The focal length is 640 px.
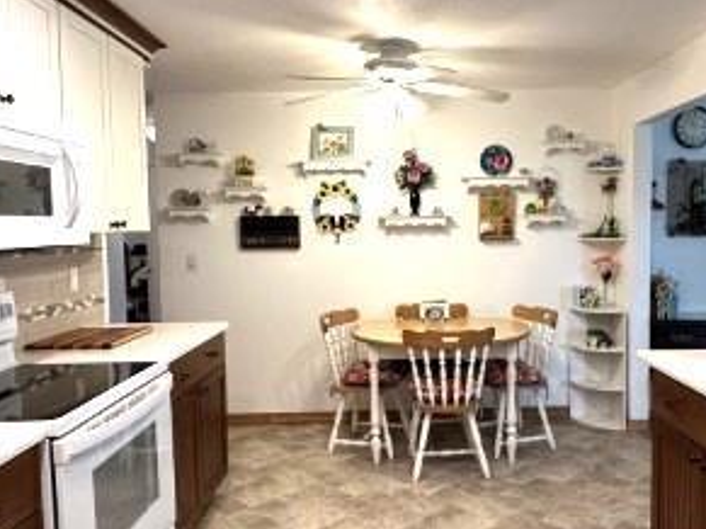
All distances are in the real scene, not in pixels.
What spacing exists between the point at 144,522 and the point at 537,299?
9.98 feet

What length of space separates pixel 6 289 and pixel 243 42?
1572 millimetres

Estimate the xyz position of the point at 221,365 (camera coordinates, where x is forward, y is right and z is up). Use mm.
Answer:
(3333, -648, -511)

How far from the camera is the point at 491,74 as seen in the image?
3904 mm

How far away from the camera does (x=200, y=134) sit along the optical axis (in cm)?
450

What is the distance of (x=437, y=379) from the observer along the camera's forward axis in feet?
12.0

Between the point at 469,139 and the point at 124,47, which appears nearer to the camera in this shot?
the point at 124,47

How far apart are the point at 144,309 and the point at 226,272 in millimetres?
662

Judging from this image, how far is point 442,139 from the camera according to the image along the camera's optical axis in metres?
4.38

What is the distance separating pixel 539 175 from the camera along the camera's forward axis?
4358mm

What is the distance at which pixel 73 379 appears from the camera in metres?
2.16

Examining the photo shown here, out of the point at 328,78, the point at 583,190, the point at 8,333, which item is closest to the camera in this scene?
the point at 8,333

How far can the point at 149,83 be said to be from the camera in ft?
14.0

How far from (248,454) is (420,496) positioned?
1203 mm

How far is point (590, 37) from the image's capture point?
3.10 m

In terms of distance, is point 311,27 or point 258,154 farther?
point 258,154

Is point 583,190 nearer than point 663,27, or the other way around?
point 663,27

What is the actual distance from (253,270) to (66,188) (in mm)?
2205

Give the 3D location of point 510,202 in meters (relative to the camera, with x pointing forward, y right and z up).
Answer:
(4.39, 1.11, 0.43)

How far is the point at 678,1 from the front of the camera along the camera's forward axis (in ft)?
8.37

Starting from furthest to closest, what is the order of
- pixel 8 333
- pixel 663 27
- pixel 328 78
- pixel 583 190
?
pixel 583 190
pixel 328 78
pixel 663 27
pixel 8 333

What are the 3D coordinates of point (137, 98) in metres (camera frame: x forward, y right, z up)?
(3.24, -1.03, 0.81)

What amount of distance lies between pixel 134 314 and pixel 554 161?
3.10 metres
